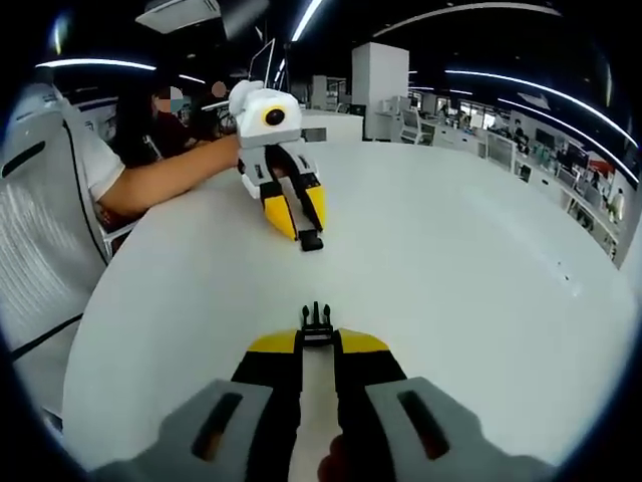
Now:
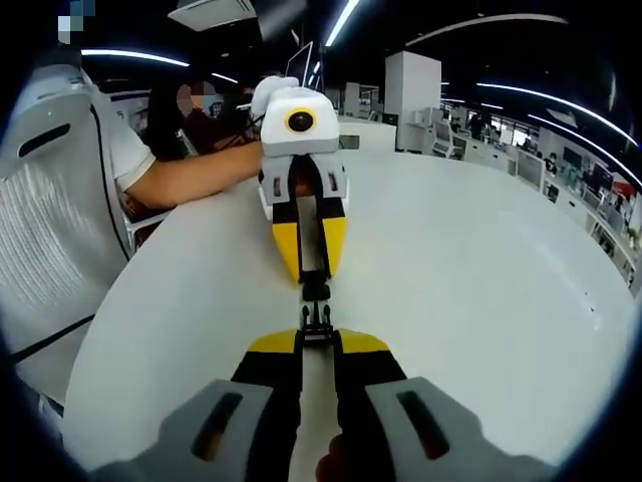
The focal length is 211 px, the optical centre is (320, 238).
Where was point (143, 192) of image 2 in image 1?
[116, 200]
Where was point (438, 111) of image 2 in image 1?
[406, 100]
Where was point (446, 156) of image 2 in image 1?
[415, 142]
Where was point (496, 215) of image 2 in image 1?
[458, 191]
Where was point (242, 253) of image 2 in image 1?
[212, 242]
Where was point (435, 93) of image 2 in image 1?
[403, 82]
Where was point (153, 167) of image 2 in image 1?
[124, 174]
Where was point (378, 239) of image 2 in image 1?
[338, 219]
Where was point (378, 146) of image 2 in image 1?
[345, 136]
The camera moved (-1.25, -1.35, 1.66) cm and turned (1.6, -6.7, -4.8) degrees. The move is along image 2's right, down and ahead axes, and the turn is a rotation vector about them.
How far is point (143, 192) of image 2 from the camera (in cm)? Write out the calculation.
Same point in image 1: (116, 200)
Lens distortion: too large to triangulate
Depth by eye ≈ 27.0 cm
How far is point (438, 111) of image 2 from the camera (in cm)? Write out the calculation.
Same point in image 1: (406, 100)
Lens distortion: too large to triangulate
Depth by eye ≈ 298.6 cm
